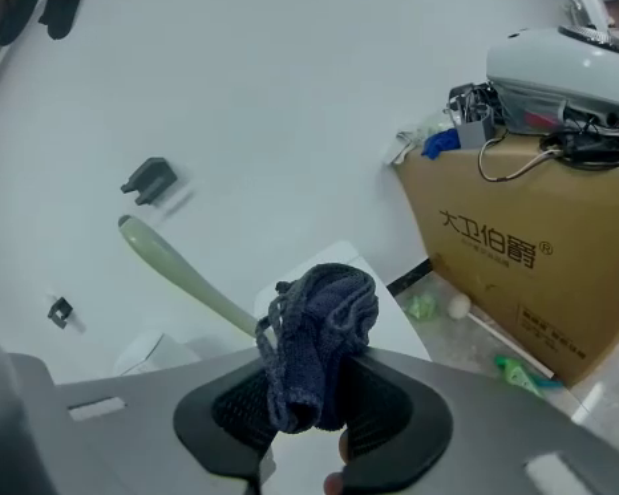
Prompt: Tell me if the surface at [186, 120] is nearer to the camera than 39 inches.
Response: yes

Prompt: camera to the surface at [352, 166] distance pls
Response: about 28.3 inches

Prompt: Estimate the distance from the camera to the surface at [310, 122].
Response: about 25.2 inches

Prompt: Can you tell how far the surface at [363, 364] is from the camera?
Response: about 3.2 inches

